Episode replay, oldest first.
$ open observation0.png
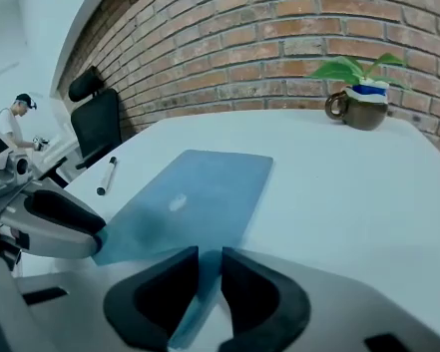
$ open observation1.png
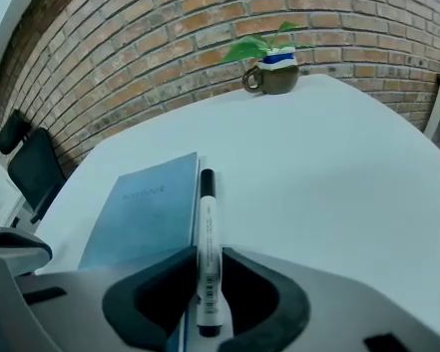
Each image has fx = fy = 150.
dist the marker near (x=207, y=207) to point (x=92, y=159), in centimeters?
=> approx 46.6 cm
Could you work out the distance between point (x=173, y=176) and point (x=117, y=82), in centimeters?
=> It's about 53.7 cm.
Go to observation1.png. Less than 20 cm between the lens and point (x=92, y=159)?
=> no
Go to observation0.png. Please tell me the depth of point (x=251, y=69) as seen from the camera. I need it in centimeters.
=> 42.5 cm or so.
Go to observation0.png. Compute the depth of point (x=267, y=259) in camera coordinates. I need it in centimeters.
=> Depth: 11.1 cm.
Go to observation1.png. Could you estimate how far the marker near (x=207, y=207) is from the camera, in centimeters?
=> About 13.7 cm.
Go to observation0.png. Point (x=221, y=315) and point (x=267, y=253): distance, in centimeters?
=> They're about 5.9 cm apart.
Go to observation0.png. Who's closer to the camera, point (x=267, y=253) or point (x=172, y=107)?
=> Point (x=267, y=253).
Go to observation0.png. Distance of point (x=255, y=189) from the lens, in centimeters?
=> About 17.0 cm.
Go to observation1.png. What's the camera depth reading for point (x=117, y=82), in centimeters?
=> Roughly 43.7 cm from the viewpoint.
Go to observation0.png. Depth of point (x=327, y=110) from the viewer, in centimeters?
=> Maybe 23.4 cm.
